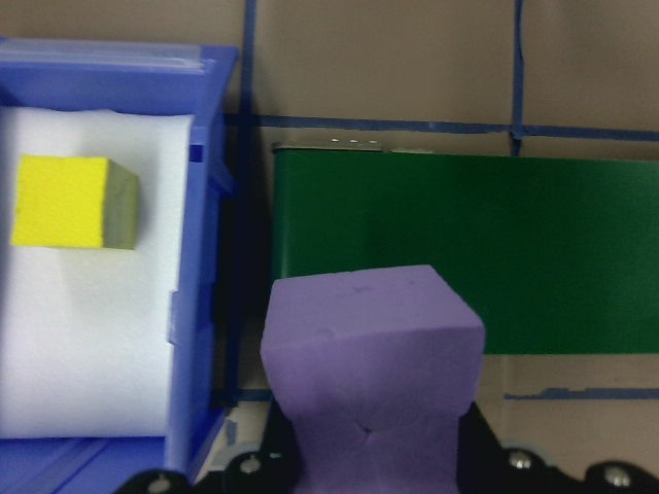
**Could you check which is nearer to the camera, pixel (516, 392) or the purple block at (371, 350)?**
the purple block at (371, 350)

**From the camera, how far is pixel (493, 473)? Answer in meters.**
0.109 m

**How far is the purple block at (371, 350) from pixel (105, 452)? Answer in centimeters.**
31.2 cm

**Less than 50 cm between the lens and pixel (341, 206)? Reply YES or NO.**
YES

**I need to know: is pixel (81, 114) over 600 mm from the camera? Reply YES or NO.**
NO

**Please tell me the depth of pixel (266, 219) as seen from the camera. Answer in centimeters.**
41.5 cm

